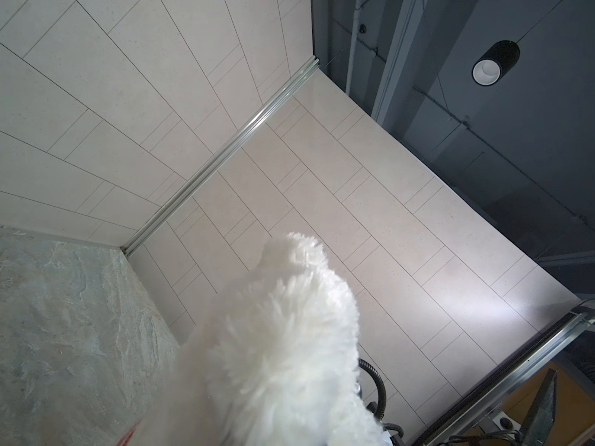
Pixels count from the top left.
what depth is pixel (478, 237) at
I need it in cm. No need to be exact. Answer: approximately 78 centimeters
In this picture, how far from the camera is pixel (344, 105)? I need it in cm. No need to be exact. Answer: approximately 91 centimeters
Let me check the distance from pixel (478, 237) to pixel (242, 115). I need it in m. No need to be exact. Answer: approximately 0.81 meters
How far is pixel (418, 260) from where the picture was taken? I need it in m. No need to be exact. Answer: approximately 0.78 meters
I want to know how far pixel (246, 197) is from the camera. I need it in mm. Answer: approximately 880 millimeters
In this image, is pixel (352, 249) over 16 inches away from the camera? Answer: yes
